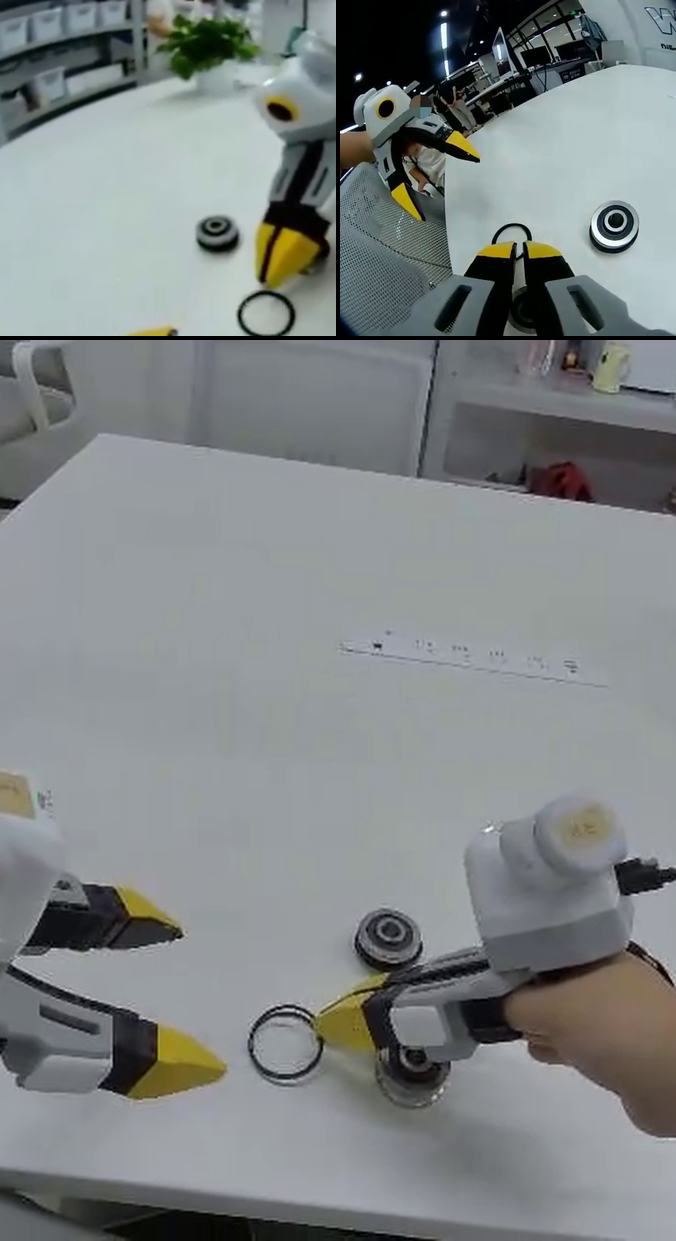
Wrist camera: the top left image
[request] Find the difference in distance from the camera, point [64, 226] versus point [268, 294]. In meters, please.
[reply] 0.152m.
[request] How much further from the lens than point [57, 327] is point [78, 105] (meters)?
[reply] 2.450m.
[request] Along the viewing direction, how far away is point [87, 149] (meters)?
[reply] 0.603m.
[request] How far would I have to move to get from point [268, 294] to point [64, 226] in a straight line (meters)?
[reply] 0.271m.
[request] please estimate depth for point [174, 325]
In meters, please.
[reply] 0.181m.
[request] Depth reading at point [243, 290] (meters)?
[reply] 0.196m.
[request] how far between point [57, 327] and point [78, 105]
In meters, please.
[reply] 2.714m.
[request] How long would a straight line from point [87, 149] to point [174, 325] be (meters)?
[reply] 0.490m.
